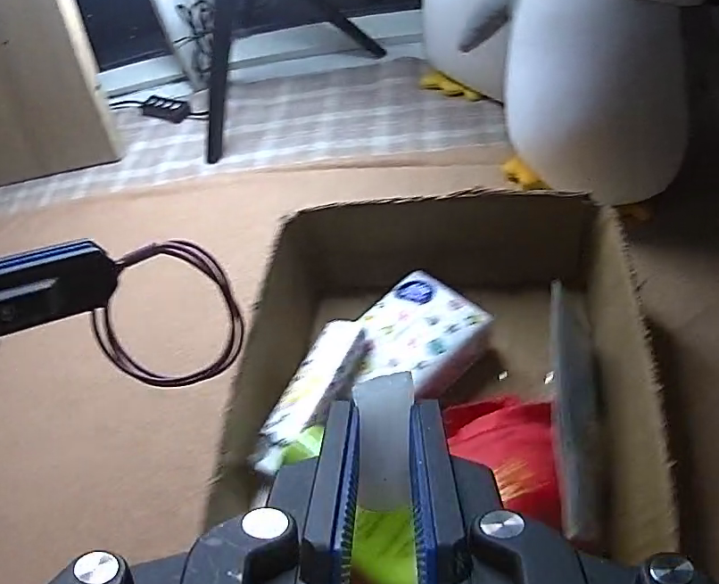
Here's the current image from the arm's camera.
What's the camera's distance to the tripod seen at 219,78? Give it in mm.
The range from the camera to the tripod seen at 219,78 is 414 mm.
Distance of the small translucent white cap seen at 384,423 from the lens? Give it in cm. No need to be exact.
From the lens, the small translucent white cap seen at 384,423 is about 12 cm away.
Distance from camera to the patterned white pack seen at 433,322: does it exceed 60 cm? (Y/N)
N
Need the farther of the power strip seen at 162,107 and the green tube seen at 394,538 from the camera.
Checking the power strip seen at 162,107 against the green tube seen at 394,538, the farther from the camera turns out to be the power strip.
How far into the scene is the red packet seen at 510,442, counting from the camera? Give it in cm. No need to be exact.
In this image, the depth of the red packet seen at 510,442 is roughly 21 cm.
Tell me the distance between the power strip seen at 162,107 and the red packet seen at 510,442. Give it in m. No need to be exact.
The distance separating the power strip seen at 162,107 and the red packet seen at 510,442 is roughly 0.47 m.
